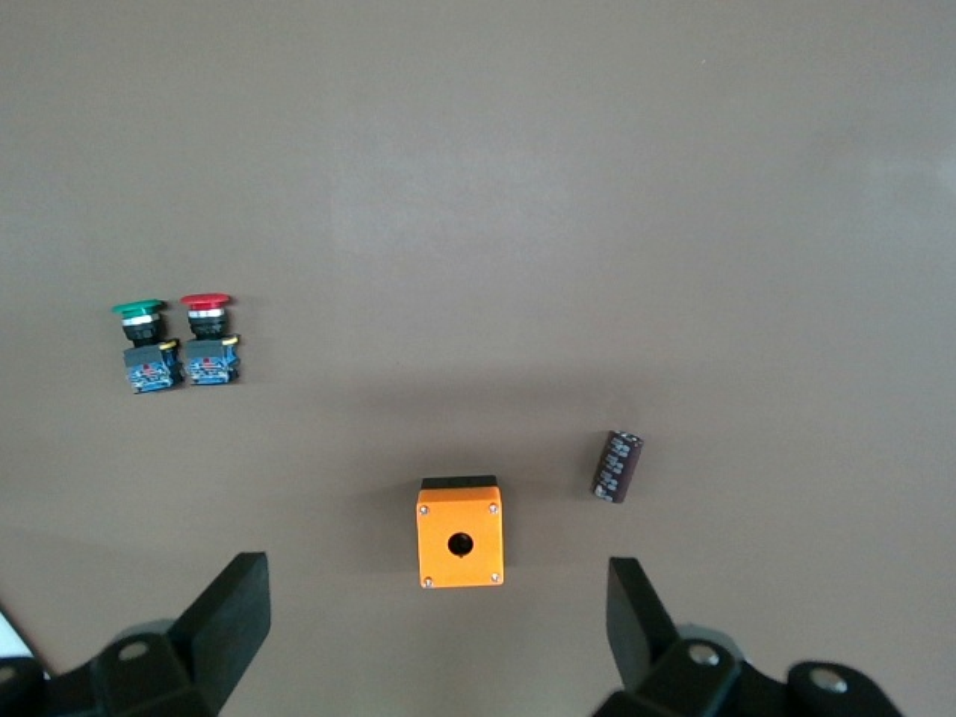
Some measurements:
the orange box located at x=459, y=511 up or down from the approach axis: down
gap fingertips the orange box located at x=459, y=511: 0.33 m
